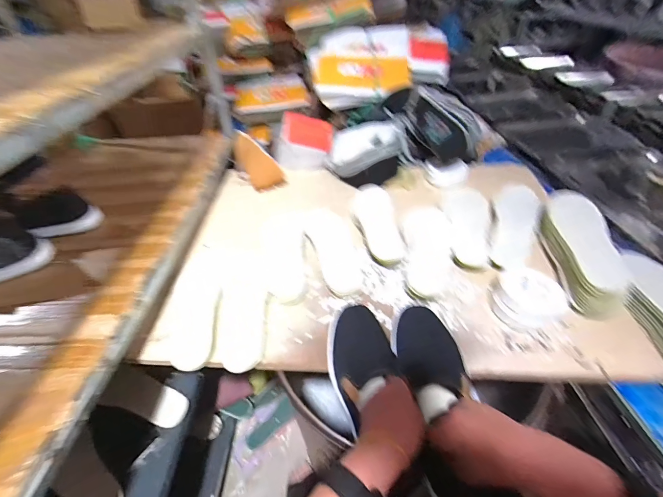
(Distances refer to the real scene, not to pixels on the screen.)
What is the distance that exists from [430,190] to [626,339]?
474 millimetres

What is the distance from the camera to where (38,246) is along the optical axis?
1.893 ft

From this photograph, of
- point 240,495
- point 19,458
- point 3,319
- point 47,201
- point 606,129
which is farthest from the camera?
point 606,129

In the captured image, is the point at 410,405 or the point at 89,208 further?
the point at 89,208

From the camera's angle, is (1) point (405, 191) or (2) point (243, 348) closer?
(2) point (243, 348)

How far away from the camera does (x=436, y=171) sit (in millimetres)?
862

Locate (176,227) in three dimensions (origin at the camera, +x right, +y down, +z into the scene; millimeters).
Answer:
(-319, -43, 637)

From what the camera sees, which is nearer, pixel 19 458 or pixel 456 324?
pixel 19 458

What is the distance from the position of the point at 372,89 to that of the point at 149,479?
3.835 feet

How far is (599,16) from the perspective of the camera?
4.316 ft

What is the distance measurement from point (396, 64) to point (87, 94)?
90.6cm

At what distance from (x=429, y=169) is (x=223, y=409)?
3.070ft

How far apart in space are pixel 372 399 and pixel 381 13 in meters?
1.580

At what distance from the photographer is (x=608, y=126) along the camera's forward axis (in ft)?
4.390

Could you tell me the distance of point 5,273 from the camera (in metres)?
0.544

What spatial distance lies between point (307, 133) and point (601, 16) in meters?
1.429

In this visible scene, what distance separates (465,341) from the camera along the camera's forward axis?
52.7cm

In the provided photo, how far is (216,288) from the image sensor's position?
609 millimetres

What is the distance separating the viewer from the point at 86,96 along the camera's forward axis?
40.3 cm

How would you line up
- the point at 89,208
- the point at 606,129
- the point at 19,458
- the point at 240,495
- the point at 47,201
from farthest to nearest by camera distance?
the point at 606,129
the point at 240,495
the point at 89,208
the point at 47,201
the point at 19,458

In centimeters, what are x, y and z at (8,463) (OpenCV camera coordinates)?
(-35.6, 23.7, 34.2)

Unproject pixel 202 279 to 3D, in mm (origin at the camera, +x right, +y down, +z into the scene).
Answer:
(-261, 62, 627)

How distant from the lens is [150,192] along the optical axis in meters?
0.747
